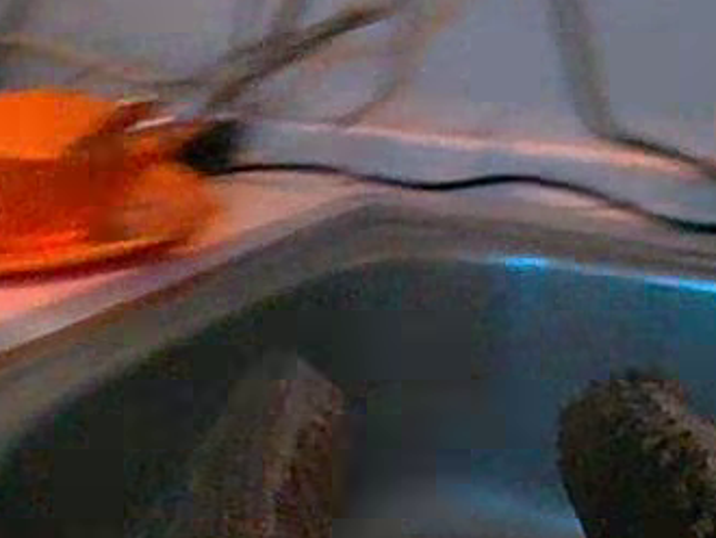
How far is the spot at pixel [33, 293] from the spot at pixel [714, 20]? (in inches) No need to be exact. 15 in
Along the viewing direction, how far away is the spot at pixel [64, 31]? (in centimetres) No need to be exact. 69 cm
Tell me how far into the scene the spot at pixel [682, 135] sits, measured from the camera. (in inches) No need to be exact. 19 in
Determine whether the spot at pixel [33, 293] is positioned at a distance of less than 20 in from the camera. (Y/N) Y
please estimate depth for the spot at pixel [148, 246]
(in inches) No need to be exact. 18 in
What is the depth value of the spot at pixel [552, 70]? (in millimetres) 518 mm
